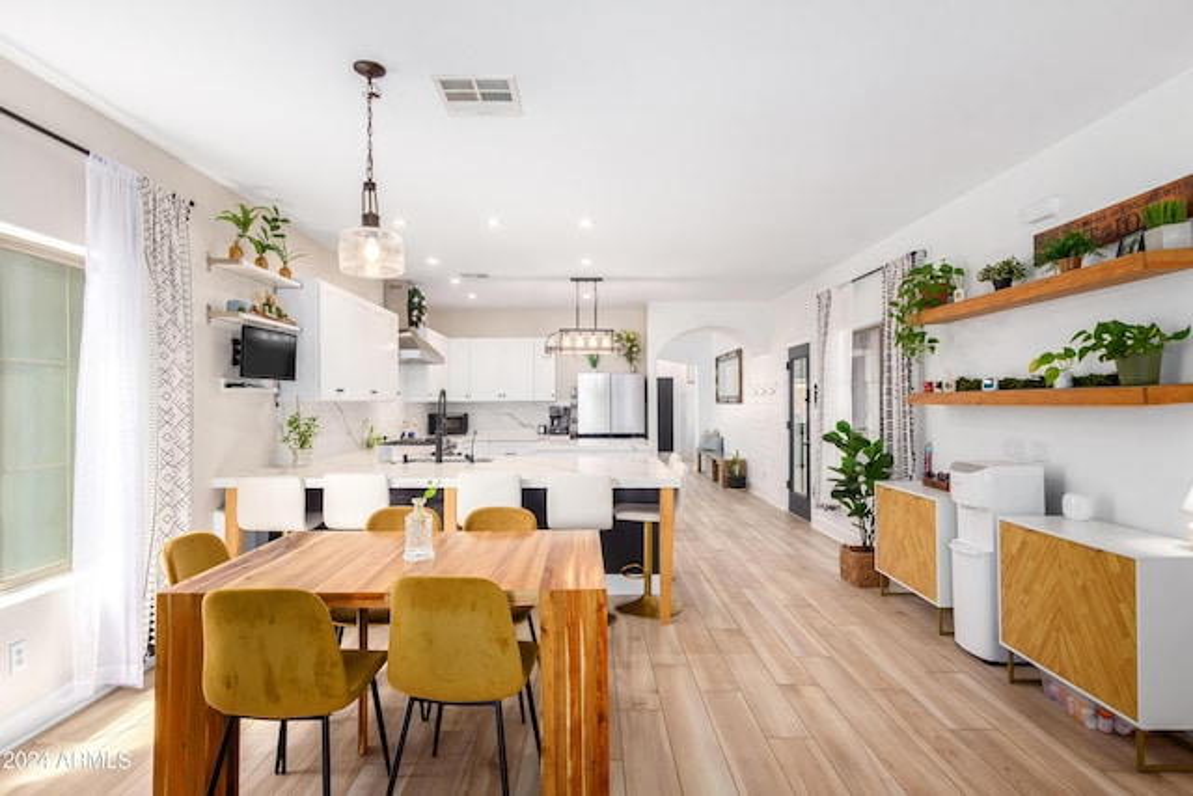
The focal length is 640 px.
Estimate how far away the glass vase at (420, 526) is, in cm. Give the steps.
Edges: (418, 498), (417, 562)
Physical span ≈ 25.7 cm
Span in pixels = √((418 − 417)² + (562 − 498)²) = 64 px
Distance = focal length × physical span / span in pixels = 640 × 25.7 / 64 = 257.0 cm
